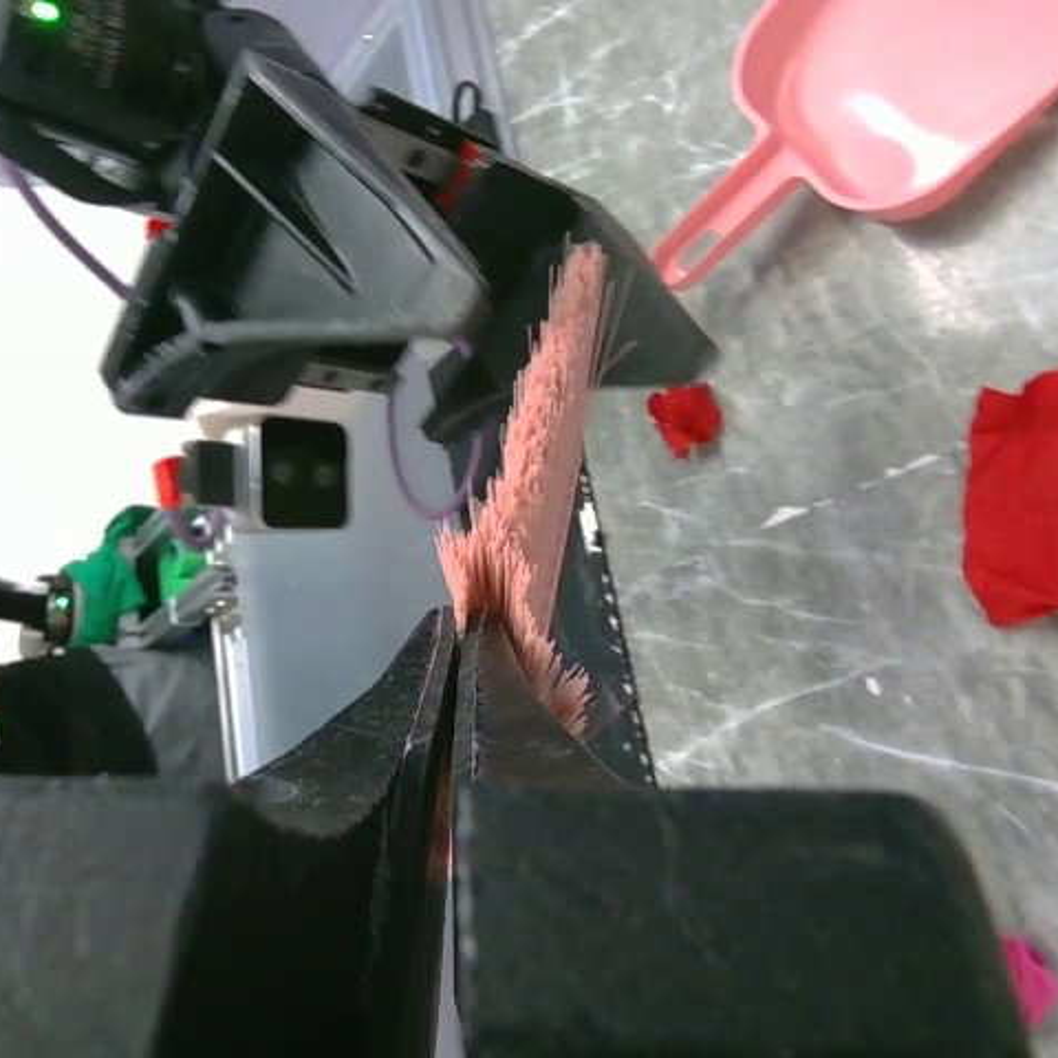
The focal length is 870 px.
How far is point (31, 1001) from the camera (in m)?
0.028
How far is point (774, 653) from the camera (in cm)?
41.2
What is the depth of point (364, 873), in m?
0.049
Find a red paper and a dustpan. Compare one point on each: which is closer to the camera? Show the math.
Red paper: at (1034, 505), depth ≈ 32.5 cm
Dustpan: at (882, 104), depth ≈ 38.3 cm
Comparison: 32.5 < 38.3
Answer: red paper
